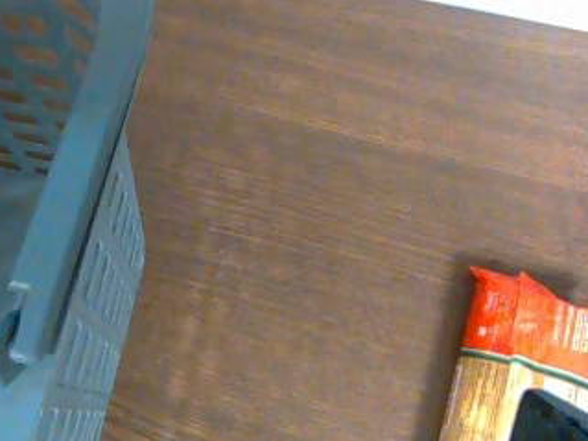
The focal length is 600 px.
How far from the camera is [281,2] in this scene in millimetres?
542

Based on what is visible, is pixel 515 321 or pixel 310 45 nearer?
pixel 515 321

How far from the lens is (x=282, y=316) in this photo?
44.5cm

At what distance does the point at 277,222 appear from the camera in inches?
18.53

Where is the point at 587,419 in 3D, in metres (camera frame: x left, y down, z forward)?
(-0.040, 0.027, 0.087)

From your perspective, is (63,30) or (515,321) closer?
(63,30)

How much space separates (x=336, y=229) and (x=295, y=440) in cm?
15.7

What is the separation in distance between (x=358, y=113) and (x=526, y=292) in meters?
0.191

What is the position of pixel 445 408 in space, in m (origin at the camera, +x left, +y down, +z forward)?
(-0.103, 0.130, 0.431)

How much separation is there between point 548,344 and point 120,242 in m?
0.281

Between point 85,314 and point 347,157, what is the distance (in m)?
0.286

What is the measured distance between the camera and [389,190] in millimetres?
485

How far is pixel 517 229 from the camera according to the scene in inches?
18.90

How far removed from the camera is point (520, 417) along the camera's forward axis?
0.320ft

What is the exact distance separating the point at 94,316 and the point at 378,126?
30.3 cm

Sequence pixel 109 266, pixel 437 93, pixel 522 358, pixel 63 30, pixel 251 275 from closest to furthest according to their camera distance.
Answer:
pixel 63 30, pixel 109 266, pixel 522 358, pixel 251 275, pixel 437 93

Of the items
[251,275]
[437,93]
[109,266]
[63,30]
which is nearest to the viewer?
[63,30]

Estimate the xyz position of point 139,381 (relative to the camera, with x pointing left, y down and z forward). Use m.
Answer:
(0.112, 0.116, 0.423)

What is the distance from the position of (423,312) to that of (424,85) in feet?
0.634

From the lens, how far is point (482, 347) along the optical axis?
419 millimetres

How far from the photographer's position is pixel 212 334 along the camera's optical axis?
0.438 meters

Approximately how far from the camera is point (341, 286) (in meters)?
0.456
